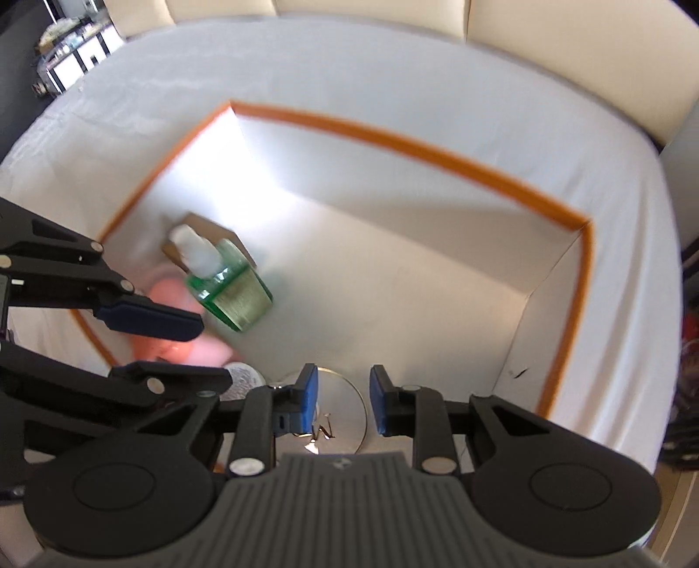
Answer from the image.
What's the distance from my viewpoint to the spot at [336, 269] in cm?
27.5 cm
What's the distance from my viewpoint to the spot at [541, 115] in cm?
34.9 cm
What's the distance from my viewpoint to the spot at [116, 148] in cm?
41.2 cm
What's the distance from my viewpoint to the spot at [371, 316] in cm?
25.6 cm
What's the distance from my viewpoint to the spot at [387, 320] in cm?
25.3 cm
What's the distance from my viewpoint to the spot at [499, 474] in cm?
5.2 cm
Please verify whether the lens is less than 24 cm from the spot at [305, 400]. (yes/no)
yes
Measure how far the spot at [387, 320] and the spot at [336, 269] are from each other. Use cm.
6.1 cm
